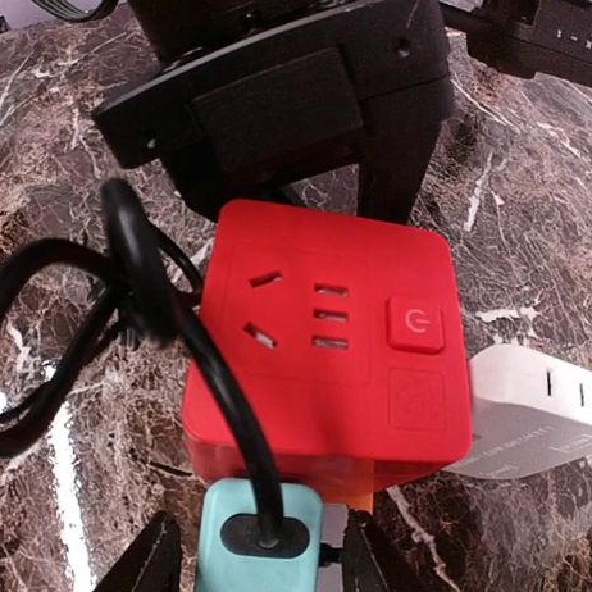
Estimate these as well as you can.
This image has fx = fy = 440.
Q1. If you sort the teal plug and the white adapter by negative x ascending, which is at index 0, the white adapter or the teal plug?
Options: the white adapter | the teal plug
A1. the white adapter

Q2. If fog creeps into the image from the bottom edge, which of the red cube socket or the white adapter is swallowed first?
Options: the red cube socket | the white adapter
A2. the white adapter

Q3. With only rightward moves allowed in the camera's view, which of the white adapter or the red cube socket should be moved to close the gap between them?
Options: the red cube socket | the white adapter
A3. the red cube socket

